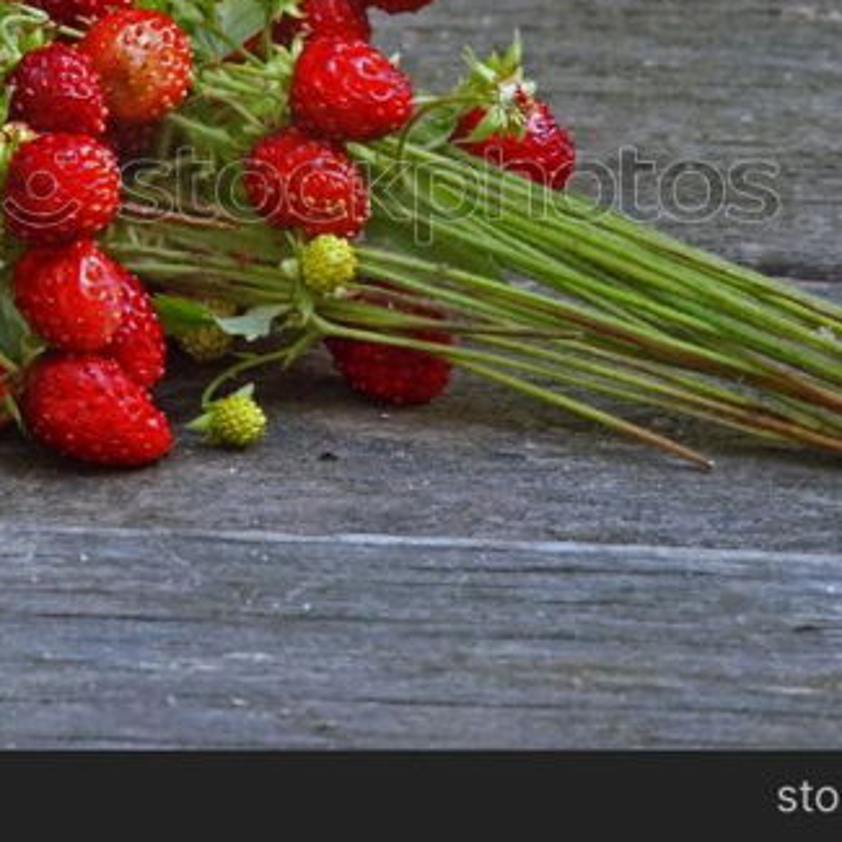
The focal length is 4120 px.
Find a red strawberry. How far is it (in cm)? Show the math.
Position in the image: (94, 413)
Edges: (27, 379), (169, 449)
Size in the image = sqrt((169 - 27)**2 + (449 - 379)**2) = 158 px
Actual size ~ 1.6 cm
Depth = focal length * actual size / size in the image = 4120 * 1.6 / 158 = 41.7 cm
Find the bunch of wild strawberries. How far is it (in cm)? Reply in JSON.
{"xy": [84, 200], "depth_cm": 40.9}
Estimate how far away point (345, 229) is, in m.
0.423
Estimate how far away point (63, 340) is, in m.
0.411
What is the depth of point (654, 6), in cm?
55.6
